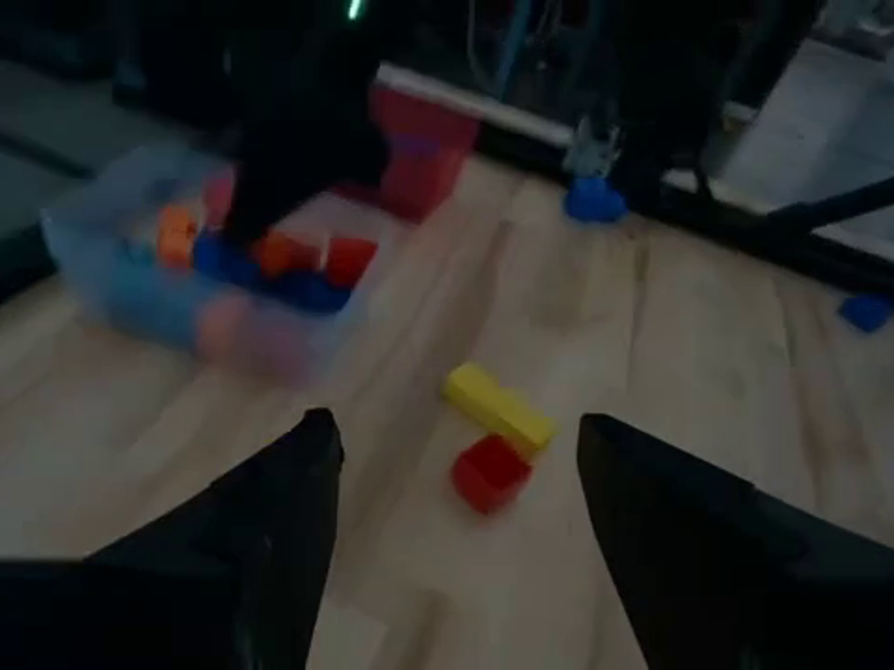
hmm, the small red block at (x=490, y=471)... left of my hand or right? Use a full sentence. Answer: Aligning the TCP with the small red block at (x=490, y=471) requires a shift to the right.
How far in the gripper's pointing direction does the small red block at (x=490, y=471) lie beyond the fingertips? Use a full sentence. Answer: For the fingertips to be even with the small red block at (x=490, y=471), the arm must advance 185 mm.
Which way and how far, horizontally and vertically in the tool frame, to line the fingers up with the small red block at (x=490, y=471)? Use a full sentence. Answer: It's 30 mm to the right and 122 mm down in the gripper's frame.
